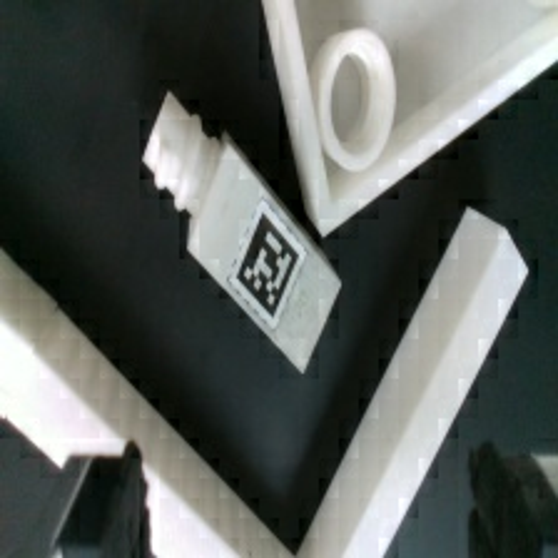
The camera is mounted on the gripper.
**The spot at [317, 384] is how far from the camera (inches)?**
8.4 in

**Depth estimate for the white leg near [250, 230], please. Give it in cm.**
16.4 cm

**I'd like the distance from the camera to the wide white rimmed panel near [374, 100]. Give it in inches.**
6.9 in

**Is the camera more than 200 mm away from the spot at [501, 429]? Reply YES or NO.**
YES

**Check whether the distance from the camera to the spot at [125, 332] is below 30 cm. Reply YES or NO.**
YES

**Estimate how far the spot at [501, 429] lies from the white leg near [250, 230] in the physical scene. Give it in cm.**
18.4 cm

